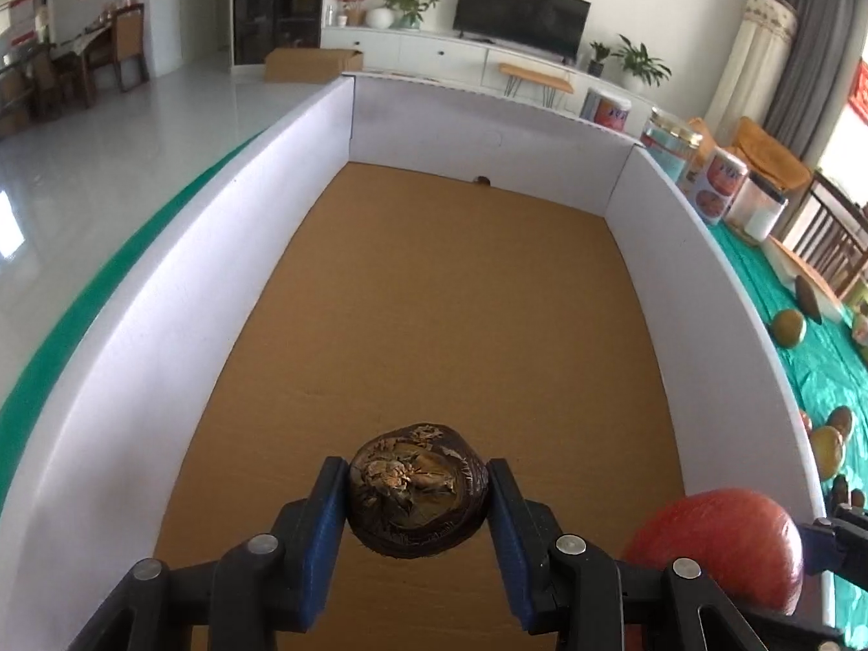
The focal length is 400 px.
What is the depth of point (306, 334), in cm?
23.1
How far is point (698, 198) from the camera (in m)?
0.45
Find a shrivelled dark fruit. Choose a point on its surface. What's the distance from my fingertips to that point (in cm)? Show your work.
Where the fingertips would meet: pixel (412, 469), depth ≈ 13.1 cm
Shrivelled dark fruit: pixel (416, 479), depth ≈ 10.1 cm
Forward = object depth − fingertip depth = 10.1 − 13.1 = -3.0 cm
Right of the fingertips ≈ 0.1 cm
Down from the fingertips ≈ -0.5 cm
Total distance = √(forward² + right² + down²) = √((-3.0)² + 0.1² + (-0.5)²) = 3.0 cm
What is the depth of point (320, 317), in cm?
24.1
